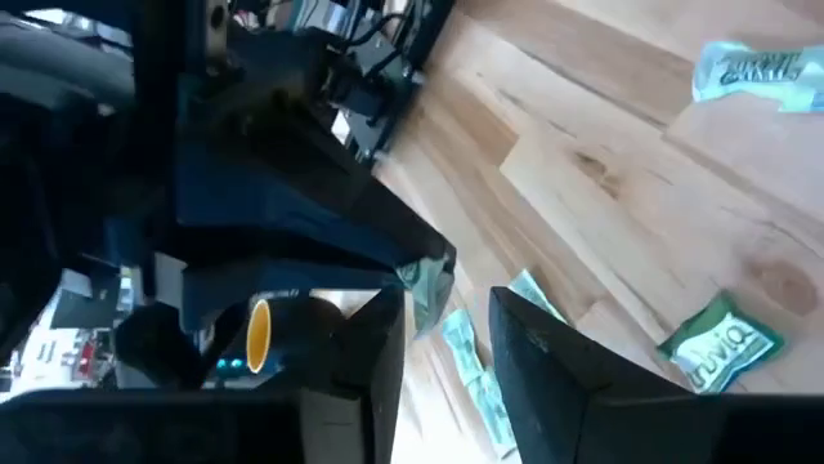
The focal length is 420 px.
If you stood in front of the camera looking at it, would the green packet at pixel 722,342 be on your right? no
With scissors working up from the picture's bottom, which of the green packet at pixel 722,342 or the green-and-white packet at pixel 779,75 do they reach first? the green packet
